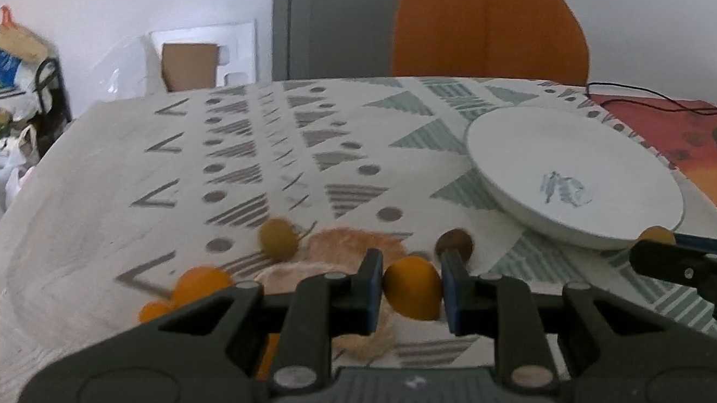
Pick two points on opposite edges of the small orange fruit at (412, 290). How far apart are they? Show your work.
True size: about 2.1 cm
Edge pixels: (412, 256), (412, 318)
Apparent size = 318 - 256 = 62 px
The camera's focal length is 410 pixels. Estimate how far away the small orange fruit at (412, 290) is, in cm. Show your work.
Depth = focal length * true size / apparent size = 410 * 2.1 / 62 = 13.9 cm
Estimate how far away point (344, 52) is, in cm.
167.0
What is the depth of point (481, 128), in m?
0.359
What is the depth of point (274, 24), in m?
1.500
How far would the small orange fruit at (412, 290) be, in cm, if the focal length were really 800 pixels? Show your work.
Depth = focal length * true size / apparent size = 800 * 2.1 / 62 = 27.1 cm
